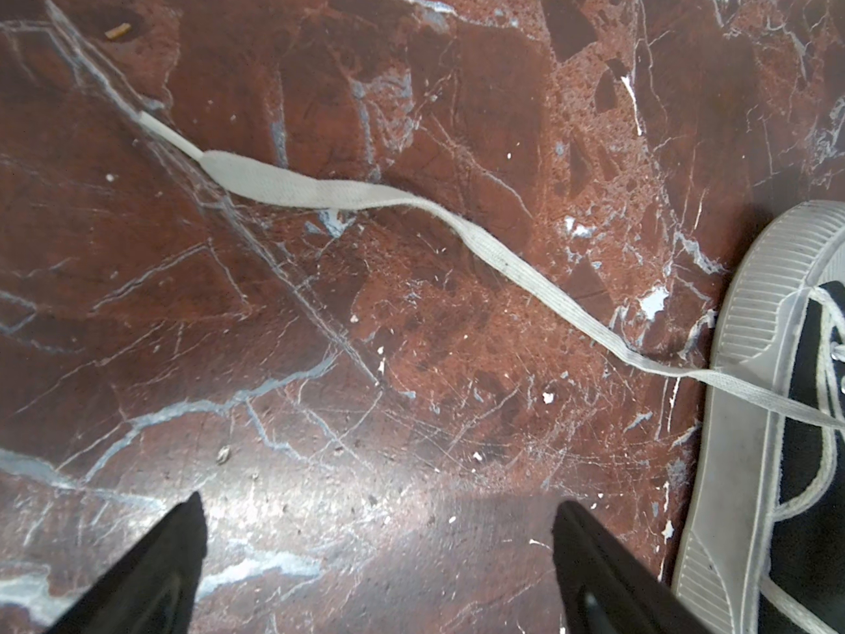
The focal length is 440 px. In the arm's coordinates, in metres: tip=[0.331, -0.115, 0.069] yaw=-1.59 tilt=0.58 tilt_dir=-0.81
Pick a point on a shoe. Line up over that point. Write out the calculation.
Shoe: at (802, 564)
Where the gripper would land: (296, 426)
Gap right in the picture ~ 0.214 m
Gap up in the picture ~ -0.077 m
Picture right, in the arm's axes = (cos(yaw), sin(yaw)) = (cos(-1.59), sin(-1.59)) = (-0.019, -1.000)
Picture up, in the arm's axes = (-sin(yaw), cos(yaw)) = (1.000, -0.019)
Move = gap right * picture right + gap up * picture up = 0.214 * (-0.019, -1.000) + (-0.077) * (1.000, -0.019) = (-0.081, -0.213) m
New position = tip + move = (0.331, -0.115) + (-0.081, -0.213) = (0.250, -0.328) m
Distance to move = sqrt((-0.081)**2 + (-0.213)**2) = 0.228 m
Lined up already (within 0.02 m)? 0.228 >= 0.02, so no
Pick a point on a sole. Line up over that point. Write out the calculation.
Sole: at (828, 242)
Where the gripper would land: (296, 426)
Gap right in the picture ~ 0.264 m
Gap up in the picture ~ 0.057 m
Picture right, in the arm's axes = (cos(yaw), sin(yaw)) = (cos(-1.59), sin(-1.59)) = (-0.019, -1.000)
Picture up, in the arm's axes = (-sin(yaw), cos(yaw)) = (1.000, -0.019)
Move = gap right * picture right + gap up * picture up = 0.264 * (-0.019, -1.000) + 0.057 * (1.000, -0.019) = (0.052, -0.265) m
New position = tip + move = (0.331, -0.115) + (0.052, -0.265) = (0.383, -0.380) m
Distance to move = sqrt(0.052**2 + (-0.265)**2) = 0.270 m
Lined up already (within 0.02 m)? 0.270 >= 0.02, so no
